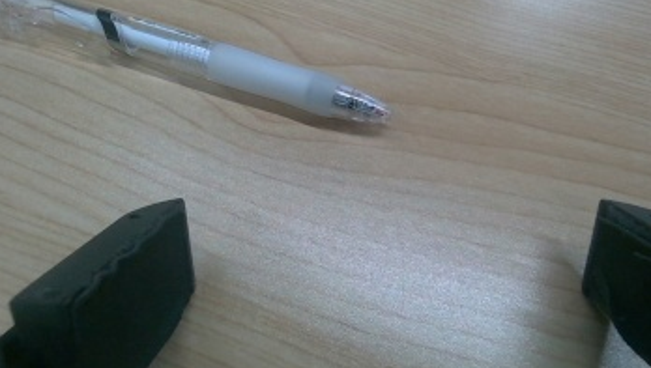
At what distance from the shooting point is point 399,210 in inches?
4.13

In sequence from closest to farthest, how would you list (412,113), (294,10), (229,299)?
(229,299) < (412,113) < (294,10)

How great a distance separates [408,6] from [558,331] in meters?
0.110

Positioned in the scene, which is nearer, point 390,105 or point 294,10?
point 390,105

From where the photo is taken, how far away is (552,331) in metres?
0.089

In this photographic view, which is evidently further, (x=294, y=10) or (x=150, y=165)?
(x=294, y=10)

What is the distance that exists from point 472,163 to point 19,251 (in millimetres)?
119

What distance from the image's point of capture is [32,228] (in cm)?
10.9

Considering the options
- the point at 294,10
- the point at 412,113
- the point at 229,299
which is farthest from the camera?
the point at 294,10

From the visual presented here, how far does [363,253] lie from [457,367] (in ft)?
0.109

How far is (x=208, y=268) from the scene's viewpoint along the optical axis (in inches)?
3.98

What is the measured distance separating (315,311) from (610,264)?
0.062 meters

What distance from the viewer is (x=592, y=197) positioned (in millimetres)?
103

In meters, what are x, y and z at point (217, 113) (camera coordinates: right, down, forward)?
(-0.032, -0.021, 0.123)

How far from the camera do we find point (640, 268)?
66 mm

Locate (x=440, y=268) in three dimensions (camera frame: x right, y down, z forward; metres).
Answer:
(0.028, 0.021, 0.098)

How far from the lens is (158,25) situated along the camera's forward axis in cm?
12.8

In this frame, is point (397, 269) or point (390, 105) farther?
point (390, 105)

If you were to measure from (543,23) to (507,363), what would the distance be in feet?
0.358

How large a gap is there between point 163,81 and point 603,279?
0.128 m

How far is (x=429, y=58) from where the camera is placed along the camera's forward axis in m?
0.128

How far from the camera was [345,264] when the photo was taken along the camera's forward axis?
100 millimetres

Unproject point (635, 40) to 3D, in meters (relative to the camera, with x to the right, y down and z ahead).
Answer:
(0.101, -0.047, 0.126)
